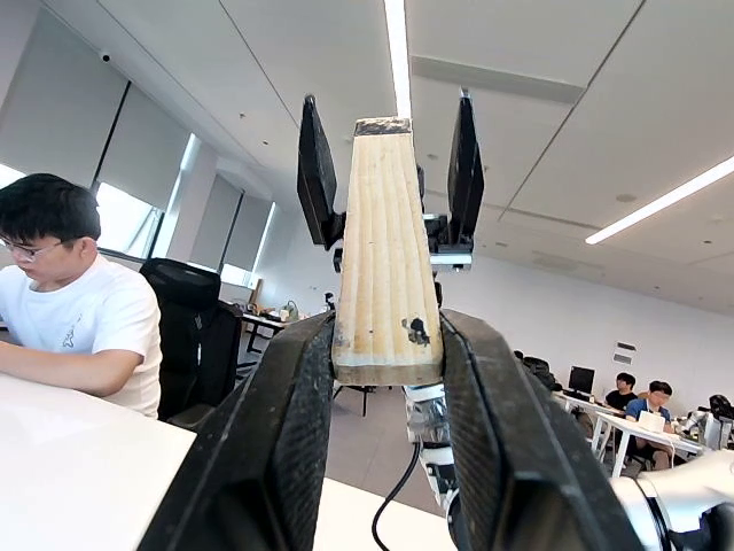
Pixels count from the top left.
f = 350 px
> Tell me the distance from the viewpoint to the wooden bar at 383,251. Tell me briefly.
Approximately 107 millimetres.
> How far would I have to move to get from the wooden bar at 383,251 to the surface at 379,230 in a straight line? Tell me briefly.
The distance is about 11 millimetres.
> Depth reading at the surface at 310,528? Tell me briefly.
65 millimetres from the camera.
